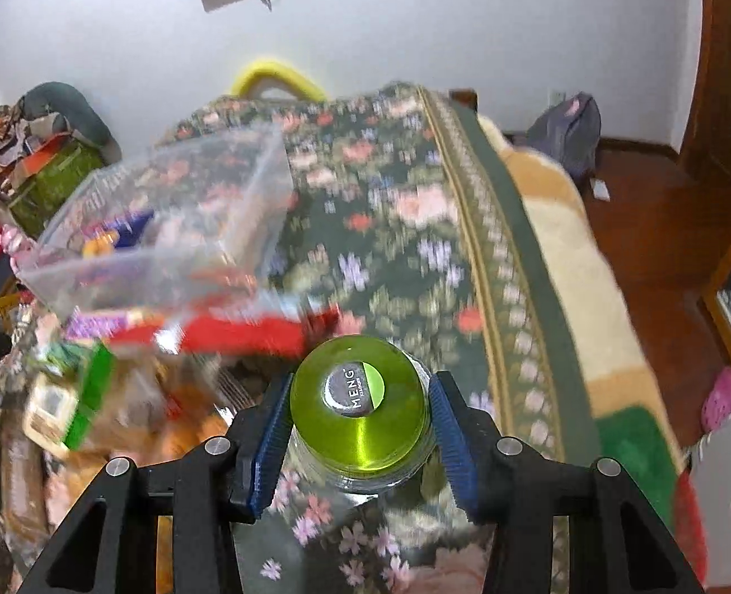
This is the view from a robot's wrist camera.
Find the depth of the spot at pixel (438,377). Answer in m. 0.111 m
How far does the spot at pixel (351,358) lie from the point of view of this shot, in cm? 11.1 cm
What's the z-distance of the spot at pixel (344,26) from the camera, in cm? 103.5 cm
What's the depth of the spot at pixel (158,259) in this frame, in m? 0.187 m
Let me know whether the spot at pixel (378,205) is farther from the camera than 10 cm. Yep
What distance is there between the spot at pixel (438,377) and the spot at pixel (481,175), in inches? 9.9 in
